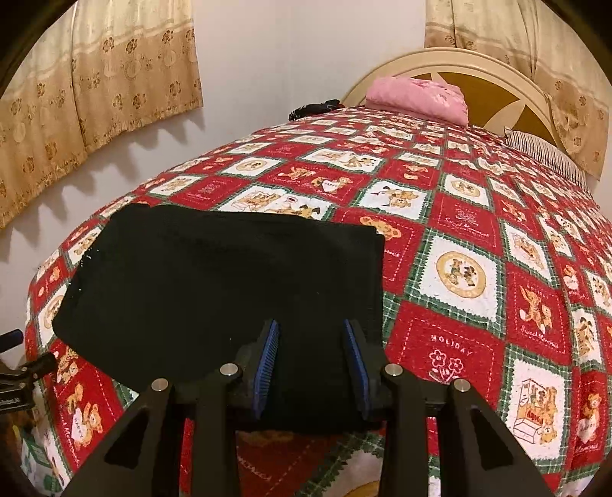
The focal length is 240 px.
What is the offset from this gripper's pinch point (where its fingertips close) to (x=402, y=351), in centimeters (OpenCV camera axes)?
(5.8, 1.9, 0.3)

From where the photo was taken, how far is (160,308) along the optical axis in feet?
0.45

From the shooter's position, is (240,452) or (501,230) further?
(501,230)

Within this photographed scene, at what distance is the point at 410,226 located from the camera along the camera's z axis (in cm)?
22.3

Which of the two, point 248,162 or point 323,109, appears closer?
point 248,162

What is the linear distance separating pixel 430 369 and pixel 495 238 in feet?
0.61

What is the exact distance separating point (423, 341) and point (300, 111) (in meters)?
1.60

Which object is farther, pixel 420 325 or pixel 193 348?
pixel 420 325

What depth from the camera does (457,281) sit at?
0.17m

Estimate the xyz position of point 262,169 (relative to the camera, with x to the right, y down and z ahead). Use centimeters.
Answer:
(-7.5, -15.3, 36.1)

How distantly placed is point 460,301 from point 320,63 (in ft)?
6.50

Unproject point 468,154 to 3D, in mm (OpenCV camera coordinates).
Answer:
(431, -294, 479)

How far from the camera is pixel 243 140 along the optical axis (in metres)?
0.56

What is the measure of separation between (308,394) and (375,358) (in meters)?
0.04

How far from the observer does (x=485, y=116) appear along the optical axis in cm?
95.4

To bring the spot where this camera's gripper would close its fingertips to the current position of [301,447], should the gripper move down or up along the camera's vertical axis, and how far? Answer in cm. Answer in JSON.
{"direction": "down", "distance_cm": 5.9}

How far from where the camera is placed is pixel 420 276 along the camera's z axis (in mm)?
176

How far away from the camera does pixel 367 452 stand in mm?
89

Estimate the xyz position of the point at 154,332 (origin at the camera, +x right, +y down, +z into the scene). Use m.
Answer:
(-0.102, 0.046, 0.128)

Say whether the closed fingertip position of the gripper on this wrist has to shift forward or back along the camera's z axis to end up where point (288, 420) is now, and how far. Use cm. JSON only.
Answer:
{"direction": "back", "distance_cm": 3.4}

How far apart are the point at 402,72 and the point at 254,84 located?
103.7cm

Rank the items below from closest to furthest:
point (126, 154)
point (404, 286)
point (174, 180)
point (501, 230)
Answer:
point (404, 286)
point (501, 230)
point (174, 180)
point (126, 154)

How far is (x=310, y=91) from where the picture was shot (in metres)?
1.54

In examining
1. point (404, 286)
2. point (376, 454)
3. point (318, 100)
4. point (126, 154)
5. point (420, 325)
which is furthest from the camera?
point (318, 100)

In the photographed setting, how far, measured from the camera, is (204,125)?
3.859 feet

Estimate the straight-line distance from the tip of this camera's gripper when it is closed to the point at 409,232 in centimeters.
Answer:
14.7

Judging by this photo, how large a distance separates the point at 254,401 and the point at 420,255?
0.597ft
